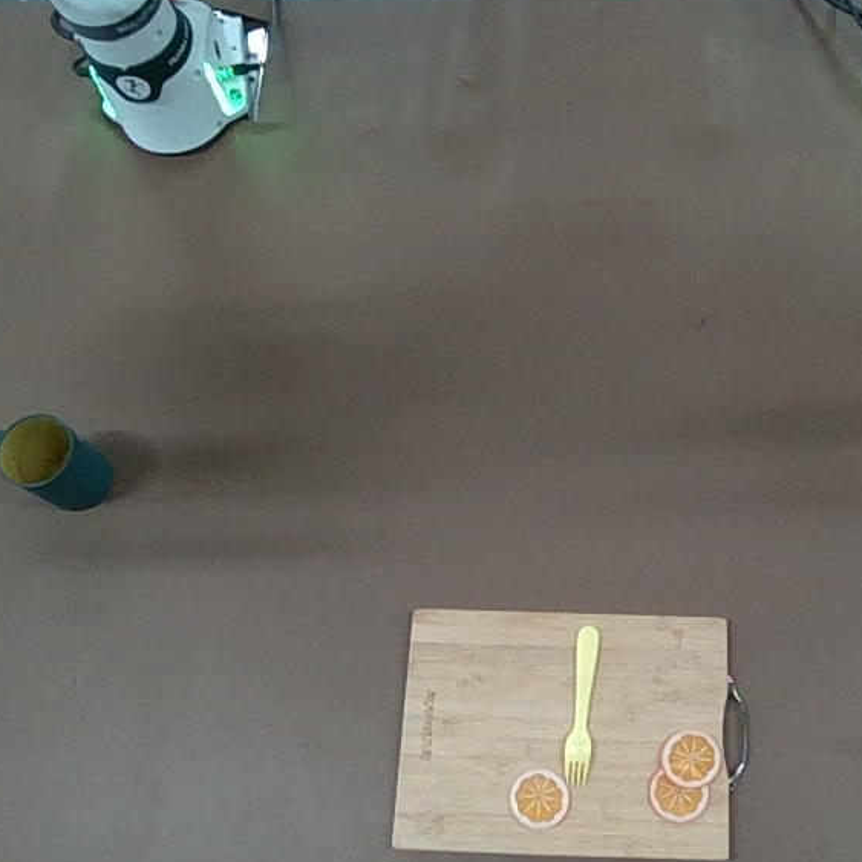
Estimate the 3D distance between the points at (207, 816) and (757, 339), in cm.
78.6
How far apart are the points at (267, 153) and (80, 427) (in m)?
0.417
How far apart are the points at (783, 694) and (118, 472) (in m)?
0.774
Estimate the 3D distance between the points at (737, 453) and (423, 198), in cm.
50.6
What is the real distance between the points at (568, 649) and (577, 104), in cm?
69.7
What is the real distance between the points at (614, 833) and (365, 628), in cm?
33.5
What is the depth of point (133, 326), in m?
1.209
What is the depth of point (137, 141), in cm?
127.4
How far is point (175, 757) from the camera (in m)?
1.031
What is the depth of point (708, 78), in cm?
131.0
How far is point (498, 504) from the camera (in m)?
1.122
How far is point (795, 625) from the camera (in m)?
1.065
